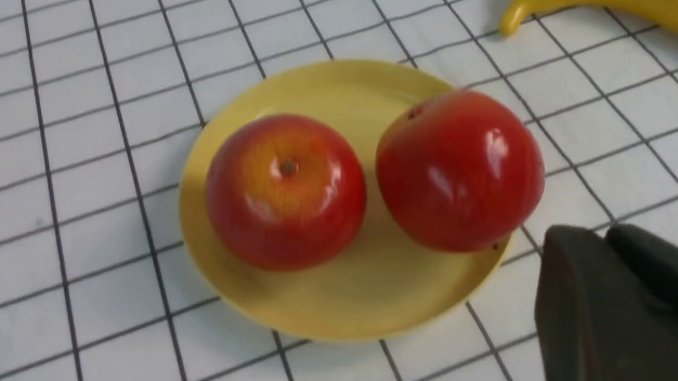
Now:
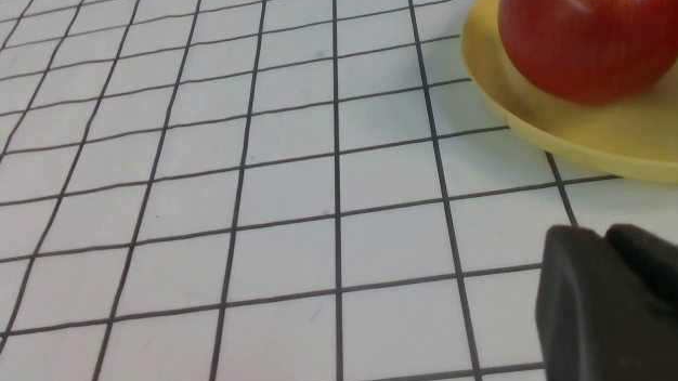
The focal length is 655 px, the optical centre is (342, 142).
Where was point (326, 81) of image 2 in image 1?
[51, 258]
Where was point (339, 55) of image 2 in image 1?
[60, 221]
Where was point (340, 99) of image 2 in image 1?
[70, 279]
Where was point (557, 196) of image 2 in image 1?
[280, 365]
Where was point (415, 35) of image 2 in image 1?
[136, 187]
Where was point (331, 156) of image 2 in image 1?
[69, 355]
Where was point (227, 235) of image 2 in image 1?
out of view
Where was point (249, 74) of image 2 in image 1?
out of view
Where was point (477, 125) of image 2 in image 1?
[206, 294]
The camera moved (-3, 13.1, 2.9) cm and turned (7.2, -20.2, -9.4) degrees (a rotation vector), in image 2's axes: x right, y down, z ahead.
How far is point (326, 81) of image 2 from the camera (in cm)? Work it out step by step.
Same point in image 1: (51, 258)
Lens distortion: small
Corrected for the turn = (51, 258) rotated by (-7.2, 20.2, 9.4) degrees = (274, 303)
Shift in y = 303 - 81 = 222 px
Pixels from centre = 303 - 142 = 161 px
Depth = (focal length · move down - pixels from centre · move ahead) / shift = (655 · 13.1 - 161 · 2.9) / 222 = (8580.5 - 466.9) / 222 = 8113.6 / 222 = 36.5 cm
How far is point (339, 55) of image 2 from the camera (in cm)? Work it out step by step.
Same point in image 1: (60, 221)
Lens distortion: small
Corrected for the turn = (60, 221) rotated by (-7.2, 20.2, 9.4) degrees = (288, 270)
Shift in y = 270 - 55 = 215 px
Pixels from centre = 270 - 142 = 128 px
Depth = (focal length · move down - pixels from centre · move ahead) / shift = (655 · 13.1 - 128 · 2.9) / 215 = (8580.5 - 371.2) / 215 = 8209.3 / 215 = 38.2 cm
